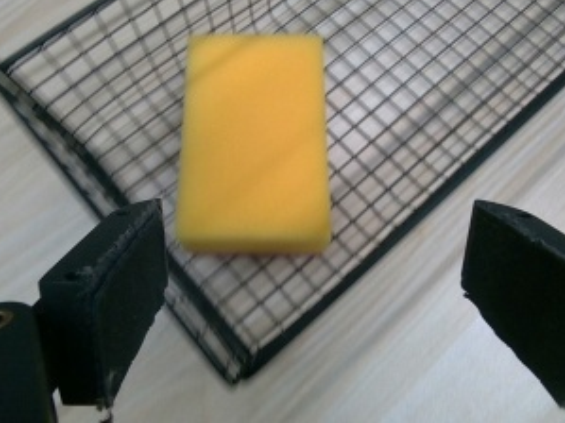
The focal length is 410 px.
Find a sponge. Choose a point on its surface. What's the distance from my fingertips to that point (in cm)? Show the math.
Where the fingertips would meet: at (317, 220), depth ≈ 11.2 cm
Sponge: at (256, 140), depth ≈ 18.8 cm
Forward = object depth − fingertip depth = 18.8 − 11.2 = 7.6 cm
Right of the fingertips ≈ -2.1 cm
Down from the fingertips ≈ -3.2 cm
Distance = √(forward² + right² + down²) = √(7.6² + (-2.1)² + (-3.2)²) = 8.5 cm
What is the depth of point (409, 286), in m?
0.205
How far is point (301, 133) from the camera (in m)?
0.190
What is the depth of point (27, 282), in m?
0.204
